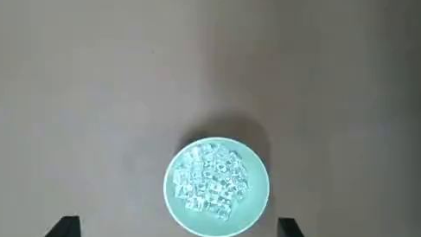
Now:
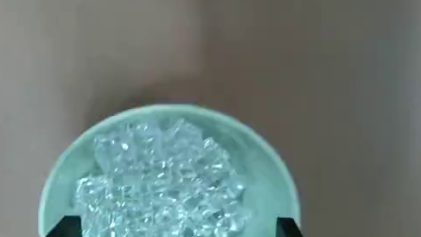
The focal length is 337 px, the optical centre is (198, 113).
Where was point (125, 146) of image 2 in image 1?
[195, 155]
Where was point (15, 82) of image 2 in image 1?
[146, 127]
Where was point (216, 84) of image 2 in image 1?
[235, 128]
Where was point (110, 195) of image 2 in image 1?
[187, 177]
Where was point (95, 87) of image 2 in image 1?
[181, 129]
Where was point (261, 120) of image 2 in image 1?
[256, 145]
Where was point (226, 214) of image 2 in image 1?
[239, 187]
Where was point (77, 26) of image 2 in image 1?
[174, 103]
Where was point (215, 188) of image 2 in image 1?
[234, 175]
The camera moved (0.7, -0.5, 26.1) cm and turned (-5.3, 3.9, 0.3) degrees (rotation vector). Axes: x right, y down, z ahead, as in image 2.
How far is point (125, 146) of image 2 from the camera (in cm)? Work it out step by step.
Match in image 1: (195, 155)
Lens distortion: small
Corrected for the turn = (195, 155) rotated by (5.3, -3.9, -0.3) degrees = (172, 124)
Disparity in x = 172 − 125 = 47 px
Pixels from centre = 172 − 198 = -26 px
Depth = (focal length × move right − pixels from centre × move ahead) ÷ disparity = (337 × 0.7 − (-26) × 26.1) ÷ 47 = (235.9 − (-678.6)) ÷ 47 = 914.5 ÷ 47 = 19.5 cm
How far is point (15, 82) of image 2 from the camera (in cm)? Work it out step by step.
Match in image 1: (146, 127)
Lens distortion: small
Corrected for the turn = (146, 127) rotated by (5.3, -3.9, -0.3) degrees = (122, 96)
Disparity in x = 122 − 15 = 107 px
Pixels from centre = 122 − 198 = -76 px
Depth = (focal length × move right − pixels from centre × move ahead) ÷ disparity = (337 × 0.7 − (-76) × 26.1) ÷ 107 = (235.9 − (-1983.6)) ÷ 107 = 2219.5 ÷ 107 = 20.7 cm
